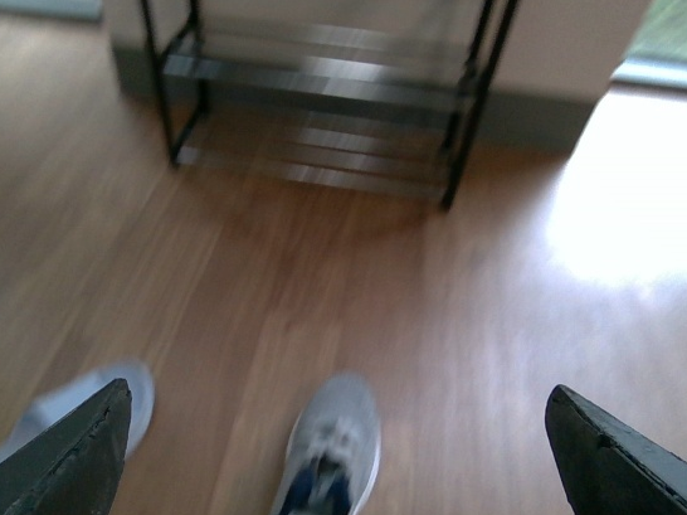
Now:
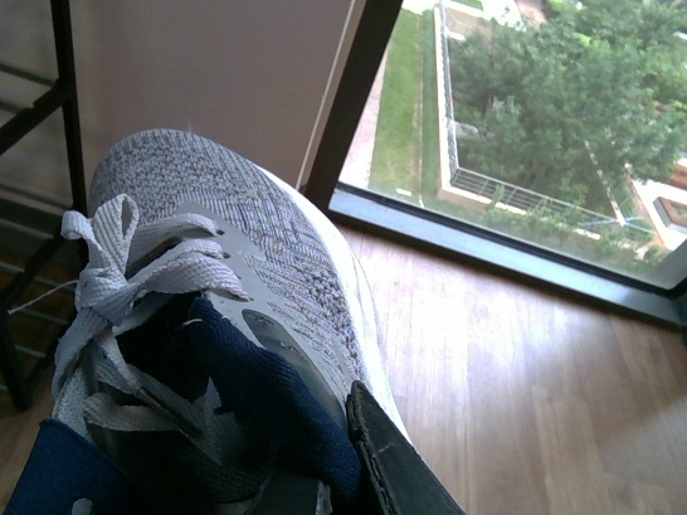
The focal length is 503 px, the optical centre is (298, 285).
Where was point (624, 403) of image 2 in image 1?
out of view
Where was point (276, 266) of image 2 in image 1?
moved
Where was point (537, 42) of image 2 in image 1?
out of view
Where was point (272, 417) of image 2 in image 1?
on the gripper
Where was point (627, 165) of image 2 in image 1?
out of view
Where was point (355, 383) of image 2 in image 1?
on the gripper
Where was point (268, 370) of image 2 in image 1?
on the gripper
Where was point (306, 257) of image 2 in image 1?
moved
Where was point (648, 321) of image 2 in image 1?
out of view
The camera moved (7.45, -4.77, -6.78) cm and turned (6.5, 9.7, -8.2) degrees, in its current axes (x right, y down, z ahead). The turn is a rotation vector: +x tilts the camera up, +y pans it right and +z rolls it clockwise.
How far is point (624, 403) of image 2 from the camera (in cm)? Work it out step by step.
Same point in image 1: out of view, so can't triangulate
Depth ≈ 92.7 cm
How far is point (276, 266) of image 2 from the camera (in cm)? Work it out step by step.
Same point in image 1: it moved, so can't triangulate
Depth ≈ 13.6 cm
